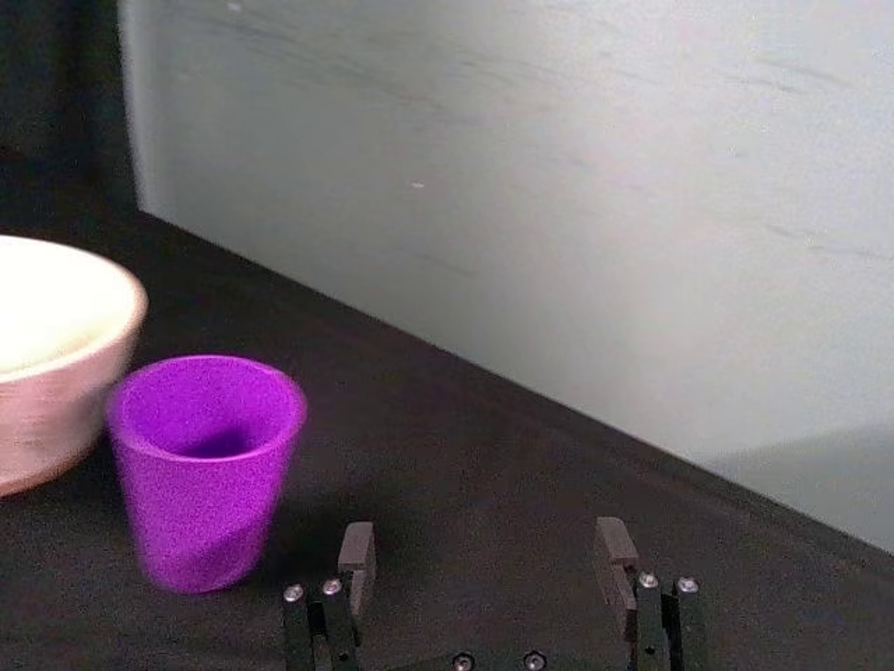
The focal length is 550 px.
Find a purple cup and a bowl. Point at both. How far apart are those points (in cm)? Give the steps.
Purple cup: pixel (203, 427), depth ≈ 24.1 cm
Bowl: pixel (73, 308), depth ≈ 29.1 cm
Offset across the image ≈ 10.7 cm
Depth offset = 29.1 − 24.1 = 5.0 cm
Straight-line distance = √(offset across the image² + depth offset²) = √(10.7² + 5.0²) = 11.8 cm
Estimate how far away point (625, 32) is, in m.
0.586
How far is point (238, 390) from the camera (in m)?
0.237
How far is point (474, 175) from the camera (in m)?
0.703
